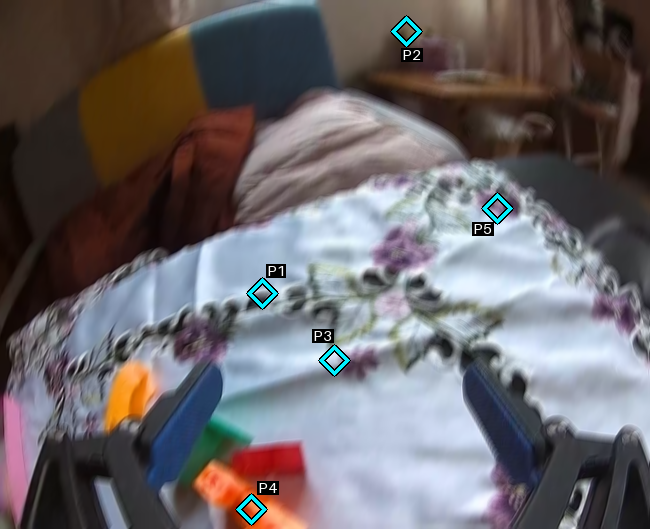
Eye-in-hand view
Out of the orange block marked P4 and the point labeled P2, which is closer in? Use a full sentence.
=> Of the orange block marked P4 and the point labeled P2, nearest the camera position is the orange block marked P4.
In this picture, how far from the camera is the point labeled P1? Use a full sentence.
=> In camera coordinates, the point labeled P1 has a depth of 11.0 inches.
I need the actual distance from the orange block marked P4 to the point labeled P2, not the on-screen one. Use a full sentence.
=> Between the orange block marked P4 and the point labeled P2, the distance is 54.6 inches.
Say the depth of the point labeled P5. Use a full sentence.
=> The point labeled P5 appears at a camera distance of 12.1 inches.
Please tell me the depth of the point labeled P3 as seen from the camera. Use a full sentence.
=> From where the picture was taken, the point labeled P3 is about 8.5 inches away.
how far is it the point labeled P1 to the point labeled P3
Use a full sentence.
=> Measured in 3D, the distance from the point labeled P1 to the point labeled P3 is 4.0 inches.
